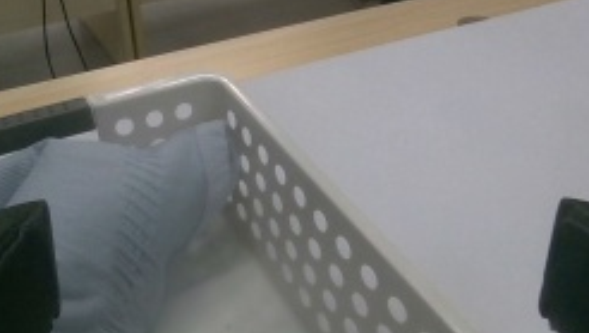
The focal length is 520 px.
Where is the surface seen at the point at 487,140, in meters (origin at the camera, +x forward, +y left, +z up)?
(0.371, -0.131, 0.018)

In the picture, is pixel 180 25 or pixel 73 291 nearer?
pixel 73 291

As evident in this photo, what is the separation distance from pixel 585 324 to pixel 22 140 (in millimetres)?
210

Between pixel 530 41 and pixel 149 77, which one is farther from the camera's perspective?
pixel 530 41

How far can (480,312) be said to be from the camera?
0.261m

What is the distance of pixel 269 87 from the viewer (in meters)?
0.401

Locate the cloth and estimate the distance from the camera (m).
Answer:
[106,223], 0.187 m

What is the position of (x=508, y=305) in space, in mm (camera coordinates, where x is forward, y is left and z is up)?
(266, -106, -69)

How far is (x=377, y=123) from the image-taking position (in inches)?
14.85

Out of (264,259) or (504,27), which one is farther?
(504,27)

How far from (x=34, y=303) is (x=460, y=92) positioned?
1.264 feet

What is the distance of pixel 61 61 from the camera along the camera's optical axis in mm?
1582

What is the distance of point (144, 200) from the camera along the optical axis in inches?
7.93

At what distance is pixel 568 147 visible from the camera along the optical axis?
0.375m

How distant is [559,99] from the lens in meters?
0.421

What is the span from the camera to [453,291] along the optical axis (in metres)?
0.270

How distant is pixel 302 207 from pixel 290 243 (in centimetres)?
2.4

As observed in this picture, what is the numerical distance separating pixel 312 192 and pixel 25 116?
128 mm
